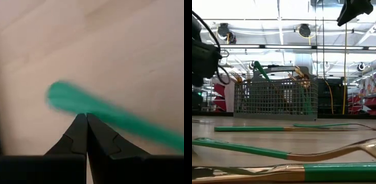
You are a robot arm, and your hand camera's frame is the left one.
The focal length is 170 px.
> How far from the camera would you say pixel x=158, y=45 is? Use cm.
approximately 10.8 centimetres
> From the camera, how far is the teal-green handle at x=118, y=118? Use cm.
approximately 11.3 centimetres
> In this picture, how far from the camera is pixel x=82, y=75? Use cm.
approximately 12.4 centimetres
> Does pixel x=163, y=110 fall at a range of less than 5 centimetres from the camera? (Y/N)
N
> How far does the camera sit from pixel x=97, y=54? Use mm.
approximately 121 millimetres
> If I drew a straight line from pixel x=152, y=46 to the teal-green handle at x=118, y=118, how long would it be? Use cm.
approximately 5.0 centimetres
